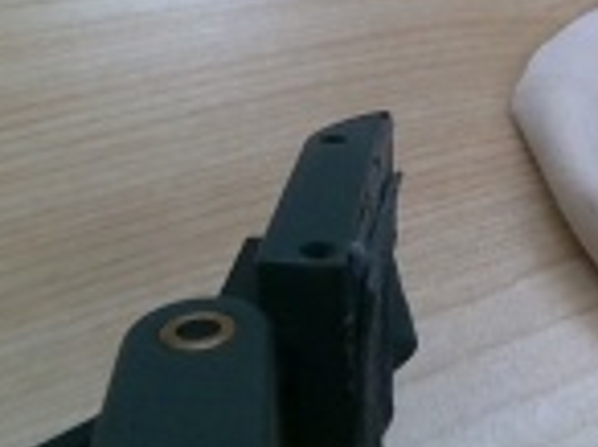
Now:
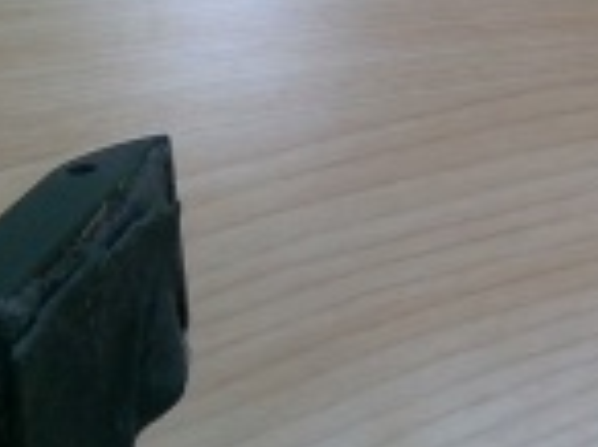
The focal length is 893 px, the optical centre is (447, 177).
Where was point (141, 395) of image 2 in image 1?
on the gripper
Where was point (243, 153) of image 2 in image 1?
out of view
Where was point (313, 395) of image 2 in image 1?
out of view
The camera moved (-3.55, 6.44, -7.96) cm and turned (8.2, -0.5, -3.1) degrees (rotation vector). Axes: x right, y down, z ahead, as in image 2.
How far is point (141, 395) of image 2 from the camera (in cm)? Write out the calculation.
Same point in image 1: it moves with the camera, so can't triangulate
Depth by eye ≈ 8.9 cm
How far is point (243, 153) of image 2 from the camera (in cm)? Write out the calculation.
Same point in image 1: out of view, so can't triangulate
Depth by eye ≈ 17.9 cm
